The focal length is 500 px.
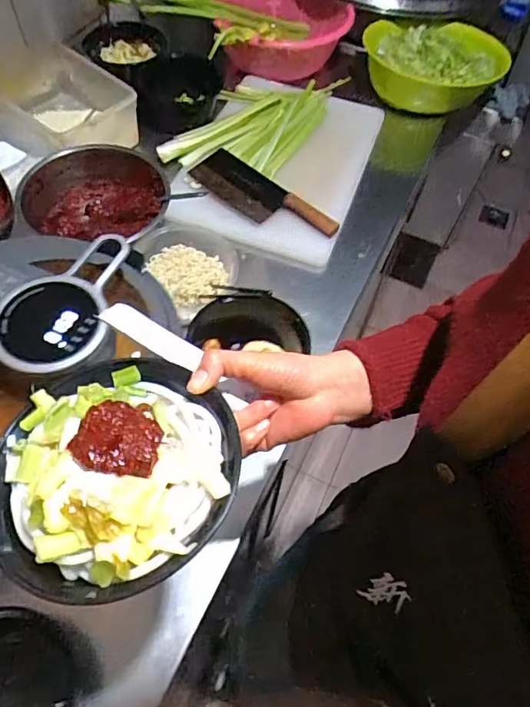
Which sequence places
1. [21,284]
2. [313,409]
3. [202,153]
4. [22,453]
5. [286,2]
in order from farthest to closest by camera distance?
[286,2]
[202,153]
[21,284]
[313,409]
[22,453]

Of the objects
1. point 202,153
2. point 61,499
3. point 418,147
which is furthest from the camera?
point 418,147

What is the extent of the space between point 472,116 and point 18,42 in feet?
3.357

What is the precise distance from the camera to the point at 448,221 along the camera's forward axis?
1.489 m

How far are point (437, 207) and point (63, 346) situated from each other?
1216mm

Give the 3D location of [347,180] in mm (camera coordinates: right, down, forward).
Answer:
(192, -403, 1170)

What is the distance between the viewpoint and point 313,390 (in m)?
0.400

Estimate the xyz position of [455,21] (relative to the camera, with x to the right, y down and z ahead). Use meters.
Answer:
(0.434, -0.754, 1.144)

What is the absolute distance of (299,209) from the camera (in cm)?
92.6

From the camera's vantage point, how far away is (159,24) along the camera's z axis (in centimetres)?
106.3

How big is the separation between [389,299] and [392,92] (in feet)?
3.138

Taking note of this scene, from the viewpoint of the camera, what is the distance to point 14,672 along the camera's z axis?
21.59 inches

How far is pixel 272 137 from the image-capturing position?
1.053 meters

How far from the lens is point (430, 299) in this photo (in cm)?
216.5

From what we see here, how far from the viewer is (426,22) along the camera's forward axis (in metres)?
1.156

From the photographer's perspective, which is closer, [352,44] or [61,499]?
[61,499]

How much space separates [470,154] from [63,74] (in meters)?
1.004

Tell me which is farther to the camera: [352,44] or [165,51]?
[352,44]

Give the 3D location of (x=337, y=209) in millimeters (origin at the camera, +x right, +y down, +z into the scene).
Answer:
(170, -337, 1179)

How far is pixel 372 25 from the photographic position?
114.3cm

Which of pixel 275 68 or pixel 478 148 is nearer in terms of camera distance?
pixel 275 68

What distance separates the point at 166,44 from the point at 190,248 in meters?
0.549

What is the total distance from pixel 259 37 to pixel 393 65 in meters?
0.309
